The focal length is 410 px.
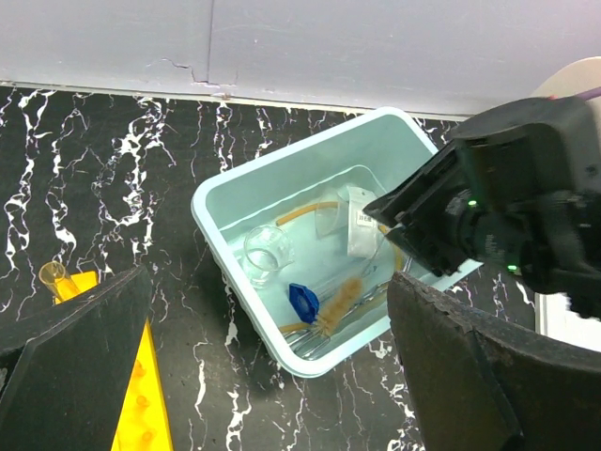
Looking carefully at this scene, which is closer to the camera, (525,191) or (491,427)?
(491,427)

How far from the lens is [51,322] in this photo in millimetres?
89

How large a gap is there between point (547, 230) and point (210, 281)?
0.372 m

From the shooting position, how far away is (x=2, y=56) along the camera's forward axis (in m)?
0.537

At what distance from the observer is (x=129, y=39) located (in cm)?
54.2

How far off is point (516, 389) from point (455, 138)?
21.2cm

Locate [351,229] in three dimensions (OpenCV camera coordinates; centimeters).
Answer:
(6.6, 0.6, 54.0)

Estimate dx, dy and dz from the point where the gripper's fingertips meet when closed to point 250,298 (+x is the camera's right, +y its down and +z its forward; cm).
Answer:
(-3.2, 4.6, 21.2)

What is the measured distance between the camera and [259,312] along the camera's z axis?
14.03 inches

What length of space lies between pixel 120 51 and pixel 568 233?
573 mm

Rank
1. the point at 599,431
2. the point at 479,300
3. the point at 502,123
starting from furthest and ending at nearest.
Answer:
the point at 479,300, the point at 502,123, the point at 599,431

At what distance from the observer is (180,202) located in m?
0.542

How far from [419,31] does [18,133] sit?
22.76 inches

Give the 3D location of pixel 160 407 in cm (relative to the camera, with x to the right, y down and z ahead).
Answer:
(-15.0, 19.4, 42.1)

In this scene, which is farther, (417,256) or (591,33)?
(591,33)

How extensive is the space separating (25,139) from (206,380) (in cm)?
40.3

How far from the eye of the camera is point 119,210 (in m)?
0.516

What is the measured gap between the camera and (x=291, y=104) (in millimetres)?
661

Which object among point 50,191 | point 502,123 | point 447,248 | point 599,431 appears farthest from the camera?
point 50,191

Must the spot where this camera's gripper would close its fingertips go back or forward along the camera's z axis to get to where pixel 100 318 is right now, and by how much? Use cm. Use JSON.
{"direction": "back", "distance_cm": 4.4}

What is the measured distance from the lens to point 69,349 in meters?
0.088

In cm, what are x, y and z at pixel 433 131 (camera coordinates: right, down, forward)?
(22.7, -16.2, 71.2)

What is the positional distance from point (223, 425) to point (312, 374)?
162 millimetres

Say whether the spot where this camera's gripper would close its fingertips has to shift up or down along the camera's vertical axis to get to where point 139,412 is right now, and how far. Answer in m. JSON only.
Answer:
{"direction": "down", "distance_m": 0.177}

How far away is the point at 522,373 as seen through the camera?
0.071m

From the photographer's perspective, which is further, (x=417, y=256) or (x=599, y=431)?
(x=417, y=256)

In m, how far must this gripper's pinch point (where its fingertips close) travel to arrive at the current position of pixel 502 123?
0.178
